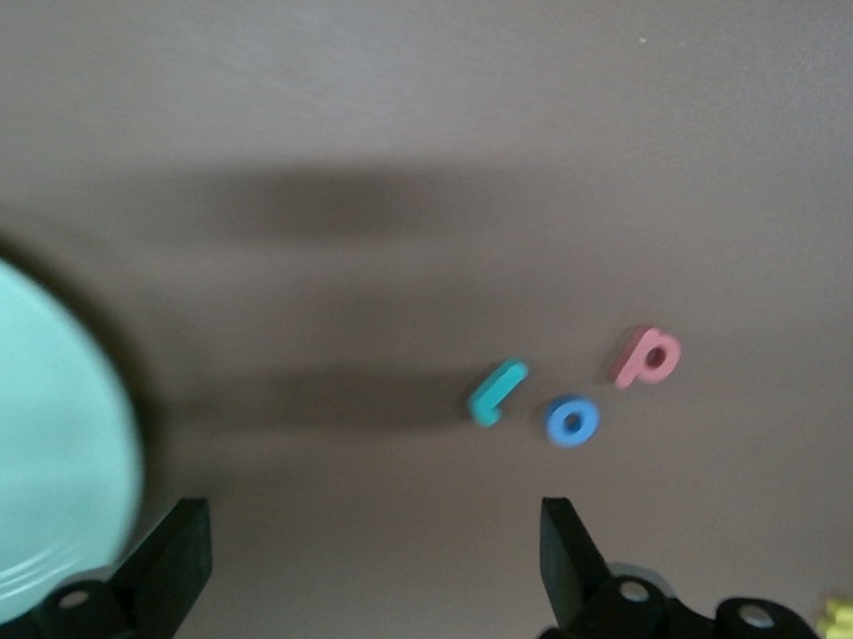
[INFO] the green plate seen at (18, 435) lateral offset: 0.156 m to the left
